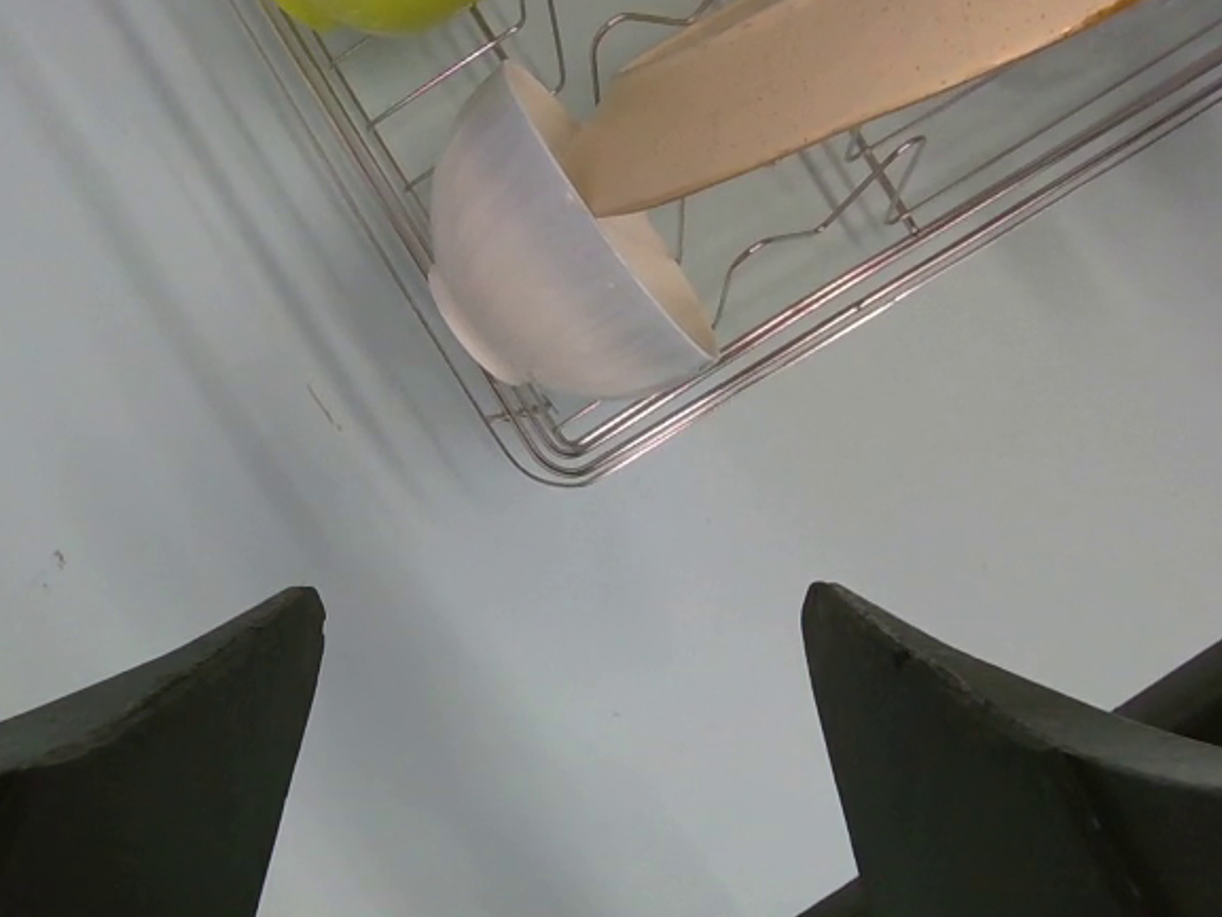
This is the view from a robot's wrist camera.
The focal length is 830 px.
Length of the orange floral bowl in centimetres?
This image doesn't seem to have an orange floral bowl in it.

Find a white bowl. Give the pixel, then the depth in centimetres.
(543, 259), 23.1 cm

